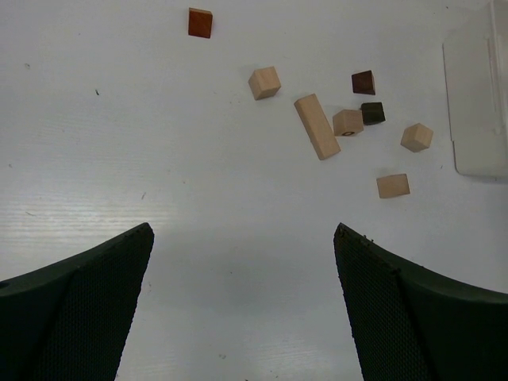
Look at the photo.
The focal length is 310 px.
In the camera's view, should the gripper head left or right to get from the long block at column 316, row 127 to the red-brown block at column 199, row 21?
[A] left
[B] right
A
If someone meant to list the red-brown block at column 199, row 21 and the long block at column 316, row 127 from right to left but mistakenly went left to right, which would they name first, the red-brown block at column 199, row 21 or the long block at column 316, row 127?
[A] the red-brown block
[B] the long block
A
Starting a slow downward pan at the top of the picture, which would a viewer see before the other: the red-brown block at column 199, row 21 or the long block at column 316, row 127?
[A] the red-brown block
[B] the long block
A
